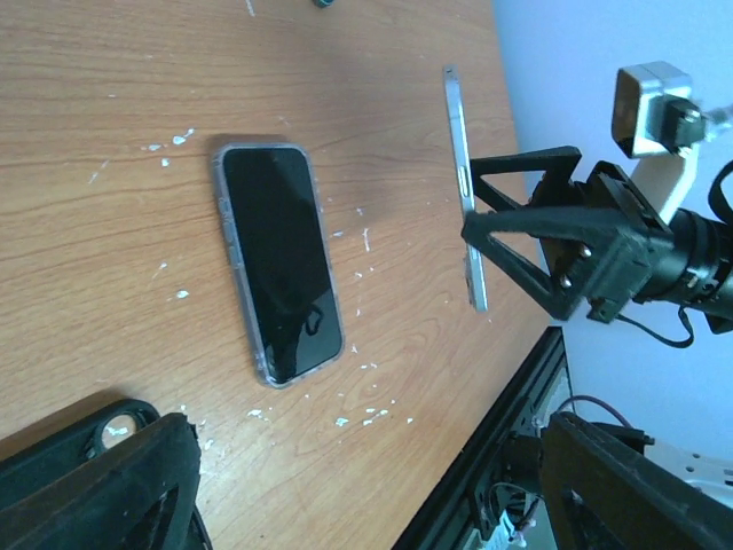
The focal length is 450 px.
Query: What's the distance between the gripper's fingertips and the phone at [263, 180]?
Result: 21.3 cm
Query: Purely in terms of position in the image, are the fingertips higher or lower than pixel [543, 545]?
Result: higher
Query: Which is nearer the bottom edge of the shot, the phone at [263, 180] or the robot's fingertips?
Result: the robot's fingertips
